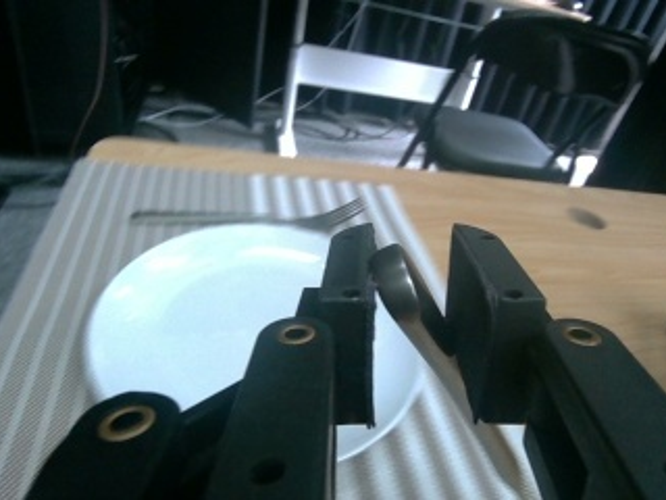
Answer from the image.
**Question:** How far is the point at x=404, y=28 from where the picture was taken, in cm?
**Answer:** 192.7 cm.

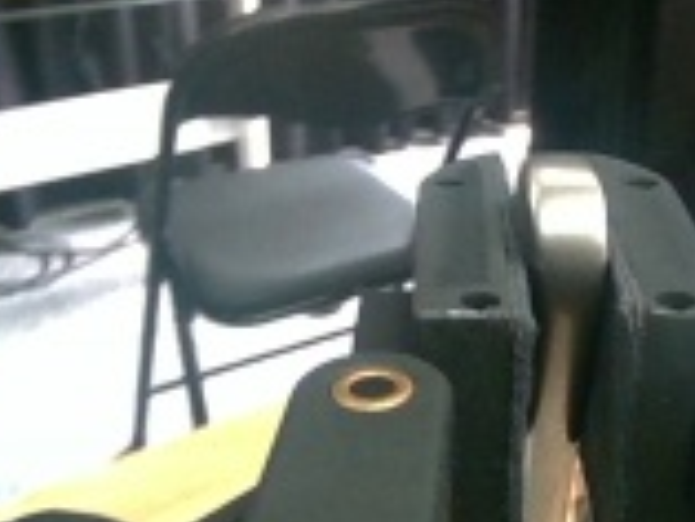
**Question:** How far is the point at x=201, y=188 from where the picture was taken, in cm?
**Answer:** 141.3 cm.

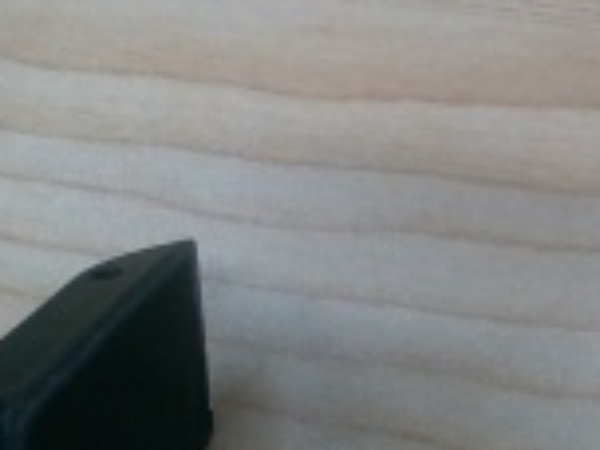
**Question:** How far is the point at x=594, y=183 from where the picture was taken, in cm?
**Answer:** 14.5 cm.

